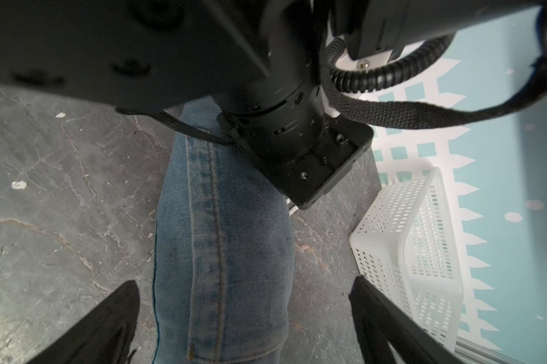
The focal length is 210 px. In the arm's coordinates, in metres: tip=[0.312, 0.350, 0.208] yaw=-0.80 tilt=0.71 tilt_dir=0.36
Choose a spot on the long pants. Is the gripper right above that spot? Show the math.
Long pants: pixel (222, 237)
Spot straight below the gripper: (194, 244)
Error right in the image: about 0.002 m
Error up in the image: about 0.021 m
Image right, in the arm's axes = (cos(yaw), sin(yaw)) = (cos(-0.80), sin(-0.80)) = (0.697, -0.717)
Image up, in the arm's axes = (-sin(yaw), cos(yaw)) = (0.717, 0.697)
Move = error right * image right + error up * image up = 0.002 * (0.697, -0.717) + 0.021 * (0.717, 0.697) = (0.016, 0.013) m
New position = tip + move = (0.312, 0.350) + (0.016, 0.013) = (0.328, 0.363) m
Length of the move = sqrt(0.016^2 + 0.013^2) = 0.021 m
Lined up (within 0.02 m)? 0.021 >= 0.02, so no
